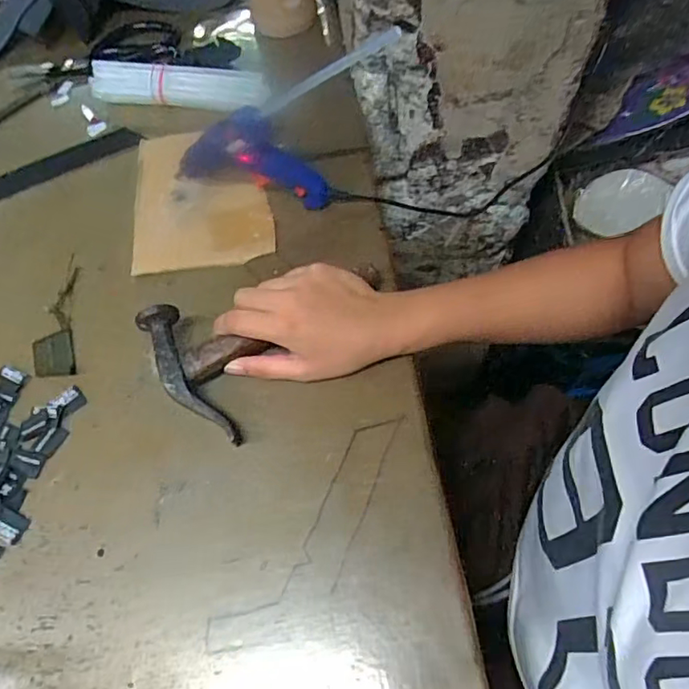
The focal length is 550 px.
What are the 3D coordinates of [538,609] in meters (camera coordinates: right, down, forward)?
(0.147, 0.200, 0.419)

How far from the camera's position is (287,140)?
1.783 feet

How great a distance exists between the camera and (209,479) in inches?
16.01

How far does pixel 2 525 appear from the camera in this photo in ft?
1.29

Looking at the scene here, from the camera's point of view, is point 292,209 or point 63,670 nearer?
point 63,670

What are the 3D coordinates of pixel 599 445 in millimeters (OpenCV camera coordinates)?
(151, 60, 328)

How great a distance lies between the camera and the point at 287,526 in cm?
38.3

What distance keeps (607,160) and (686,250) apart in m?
0.48

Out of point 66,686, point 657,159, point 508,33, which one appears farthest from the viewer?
point 657,159

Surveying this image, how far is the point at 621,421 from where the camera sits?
0.31 m

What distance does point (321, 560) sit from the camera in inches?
14.59

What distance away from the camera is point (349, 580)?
36.3 centimetres

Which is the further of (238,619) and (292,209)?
(292,209)

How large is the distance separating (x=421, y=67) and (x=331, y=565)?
16.69 inches

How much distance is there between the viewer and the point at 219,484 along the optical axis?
15.93 inches

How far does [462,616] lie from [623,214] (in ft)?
2.02

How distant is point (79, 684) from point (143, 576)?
0.227 ft

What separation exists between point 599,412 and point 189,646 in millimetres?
296

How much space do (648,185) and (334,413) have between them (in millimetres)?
580

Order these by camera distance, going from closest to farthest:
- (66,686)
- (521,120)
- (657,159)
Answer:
(66,686) → (521,120) → (657,159)

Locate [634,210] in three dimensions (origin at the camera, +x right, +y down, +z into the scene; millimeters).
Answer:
(393, -181, 750)

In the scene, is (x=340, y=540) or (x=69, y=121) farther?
(x=69, y=121)

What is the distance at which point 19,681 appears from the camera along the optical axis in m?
0.35
